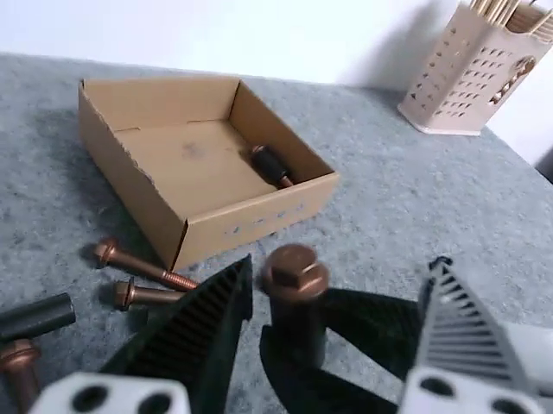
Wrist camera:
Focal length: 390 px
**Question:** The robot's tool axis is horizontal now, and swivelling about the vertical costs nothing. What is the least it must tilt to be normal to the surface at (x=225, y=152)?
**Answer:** about 89°

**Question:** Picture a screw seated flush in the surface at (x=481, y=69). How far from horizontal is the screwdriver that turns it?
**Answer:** about 2°

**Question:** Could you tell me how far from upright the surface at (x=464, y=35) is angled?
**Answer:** about 2°

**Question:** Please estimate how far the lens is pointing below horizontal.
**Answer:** about 41°

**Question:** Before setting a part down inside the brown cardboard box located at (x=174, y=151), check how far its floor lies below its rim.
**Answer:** about 2.0 inches

